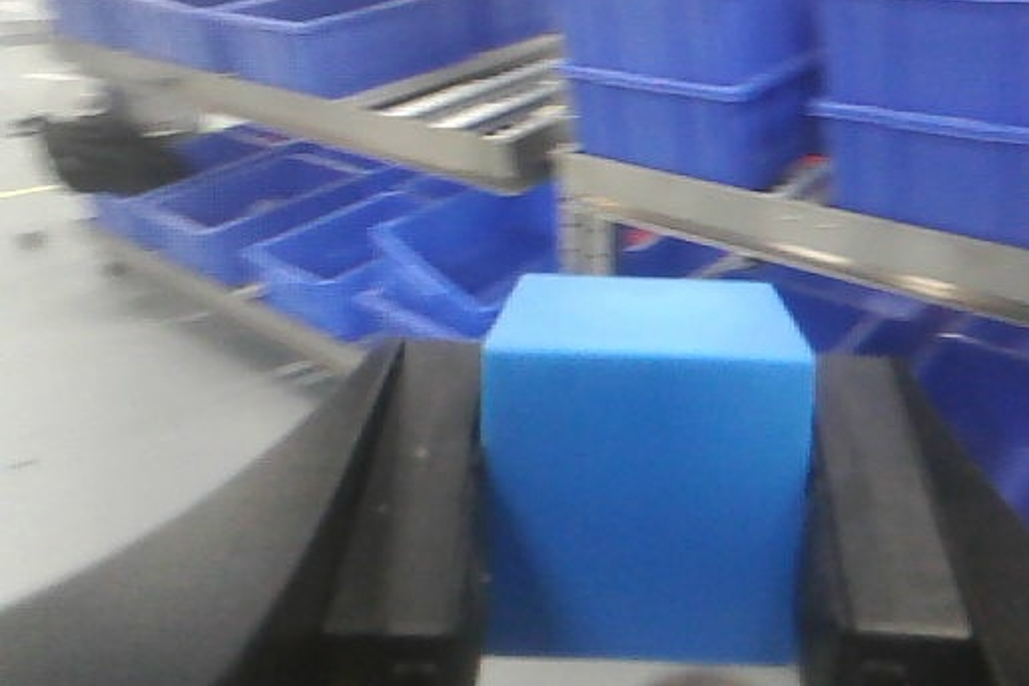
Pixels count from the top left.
What's the z-distance of the blue block from the camera, in cm? Format: JSON Answer: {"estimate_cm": 9.8}
Looking at the picture, what's the actual width of the blue block, in cm? Format: JSON Answer: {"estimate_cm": 3.2}
